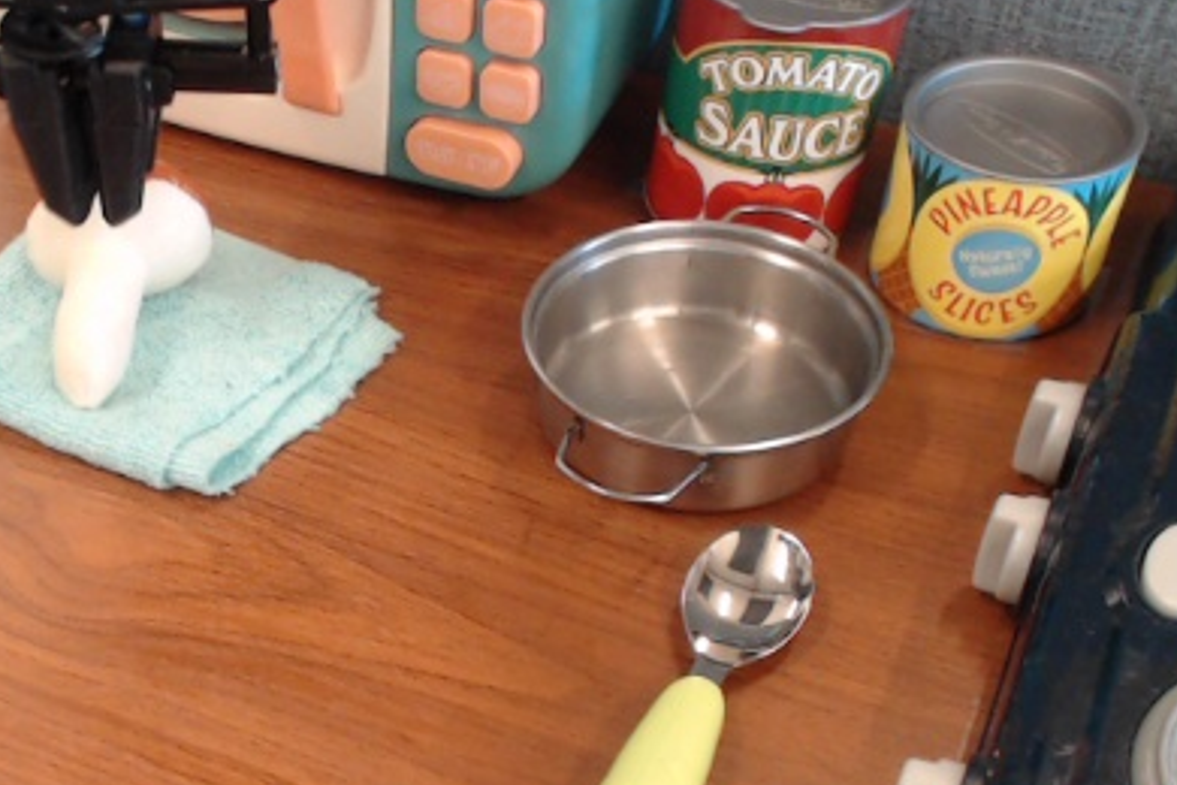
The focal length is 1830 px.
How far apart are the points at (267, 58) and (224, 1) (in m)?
0.02
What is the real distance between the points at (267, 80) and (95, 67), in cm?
4.5
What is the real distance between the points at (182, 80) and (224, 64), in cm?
1.3
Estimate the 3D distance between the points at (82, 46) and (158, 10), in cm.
2.9
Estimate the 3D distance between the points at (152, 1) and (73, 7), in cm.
2.0
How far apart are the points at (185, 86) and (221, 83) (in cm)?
1.0
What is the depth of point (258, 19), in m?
0.47
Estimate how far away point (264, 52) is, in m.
0.48
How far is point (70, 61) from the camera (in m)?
0.48
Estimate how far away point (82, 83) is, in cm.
48.5
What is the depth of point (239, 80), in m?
0.48
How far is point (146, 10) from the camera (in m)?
0.46
